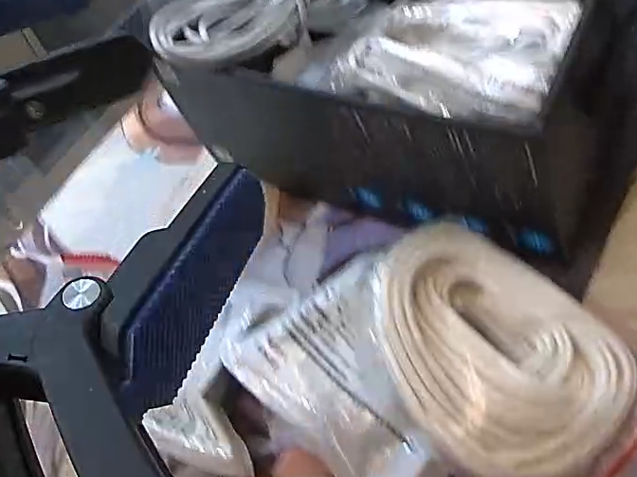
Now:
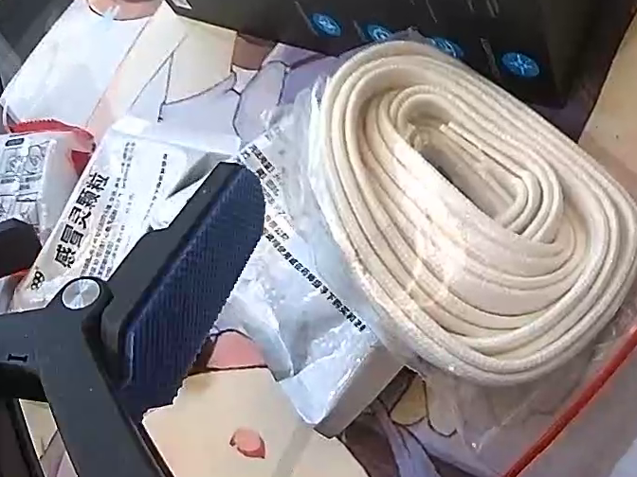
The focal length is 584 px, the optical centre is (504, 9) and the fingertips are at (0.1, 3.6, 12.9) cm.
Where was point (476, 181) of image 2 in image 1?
[506, 338]
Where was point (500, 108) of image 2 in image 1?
[523, 281]
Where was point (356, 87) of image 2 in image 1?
[411, 269]
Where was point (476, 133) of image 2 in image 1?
[505, 302]
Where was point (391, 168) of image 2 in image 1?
[440, 330]
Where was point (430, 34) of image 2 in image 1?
[461, 213]
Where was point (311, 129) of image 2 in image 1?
[373, 299]
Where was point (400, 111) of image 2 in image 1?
[445, 286]
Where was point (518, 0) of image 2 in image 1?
[537, 197]
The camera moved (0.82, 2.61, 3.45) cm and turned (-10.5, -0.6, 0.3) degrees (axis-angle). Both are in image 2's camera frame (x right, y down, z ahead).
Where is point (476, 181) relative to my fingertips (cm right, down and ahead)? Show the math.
Same point in image 1: (506, 338)
Lens distortion: significant, but it mostly cancels in the depth
Corrected for the turn = (506, 338) rotated by (10.5, 0.6, -0.3) degrees = (513, 209)
Disparity in x = 513 - 476 = 37 px
Pixels from centre = 513 - 504 = 9 px
Depth = (focal length * move right - pixels from centre * move ahead) / disparity = (584 * 0.82 - 9 * 3.45) / 37 = (478.88 - 31.05) / 37 = 447.83 / 37 = 12.1 cm
Right of the camera = (x - centre x) * depth / focal length = (476 - 504) * 12.1 / 584 = -0.6 cm
Down from the camera = (y - centre y) * depth / focal length = (181 - 9) * 12.1 / 584 = 3.6 cm
Offset = (right, down, depth) - fingertips = (-0.6, 3.6, 12.1) - (0.1, 3.6, 12.9) = (-0.7, 0.0, -0.8) cm
Between the fingers? yes
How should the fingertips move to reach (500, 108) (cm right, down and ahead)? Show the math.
Same point in image 1: (523, 281)
Lens distortion: too large to triangulate
Depth by eye ≈ 13.2 cm
Right of the camera = (x - centre x) * depth / focal length = (500 - 504) * 13.2 / 584 = -0.1 cm
Down from the camera = (y - centre y) * depth / focal length = (108 - 9) * 13.2 / 584 = 2.2 cm
Offset = (right, down, depth) - fingertips = (-0.1, 2.2, 13.2) - (0.1, 3.6, 12.9) = (-0.2, -1.4, 0.3) cm
Between the fingers? maybe
